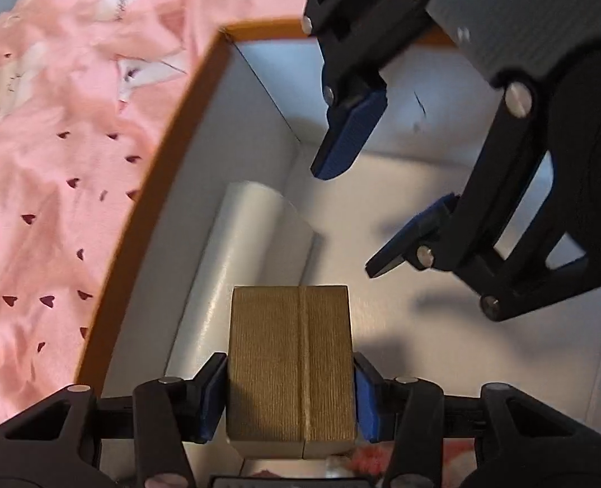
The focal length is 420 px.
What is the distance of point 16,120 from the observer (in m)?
0.411

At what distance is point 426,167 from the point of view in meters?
0.243

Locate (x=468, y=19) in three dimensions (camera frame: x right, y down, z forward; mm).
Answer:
(38, -52, 80)

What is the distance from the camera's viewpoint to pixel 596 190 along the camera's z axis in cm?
6.9

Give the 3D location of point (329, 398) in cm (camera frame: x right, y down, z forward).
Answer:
(0.9, 4.9, 12.6)

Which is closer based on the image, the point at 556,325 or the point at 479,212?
the point at 479,212

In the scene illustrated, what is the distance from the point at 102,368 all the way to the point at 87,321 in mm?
131

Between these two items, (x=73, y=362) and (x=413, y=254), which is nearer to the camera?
(x=413, y=254)

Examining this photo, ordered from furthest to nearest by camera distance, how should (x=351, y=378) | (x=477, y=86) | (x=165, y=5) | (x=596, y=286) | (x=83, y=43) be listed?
(x=83, y=43)
(x=165, y=5)
(x=477, y=86)
(x=351, y=378)
(x=596, y=286)

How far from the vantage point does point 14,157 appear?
38.6cm

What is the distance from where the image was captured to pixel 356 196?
0.249 m

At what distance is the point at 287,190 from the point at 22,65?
0.586 meters

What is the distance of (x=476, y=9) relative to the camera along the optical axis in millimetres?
77

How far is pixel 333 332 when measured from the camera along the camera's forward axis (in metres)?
0.139

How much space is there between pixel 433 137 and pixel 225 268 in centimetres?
13.4

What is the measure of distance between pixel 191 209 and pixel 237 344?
0.077 meters

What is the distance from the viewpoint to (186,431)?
0.318ft
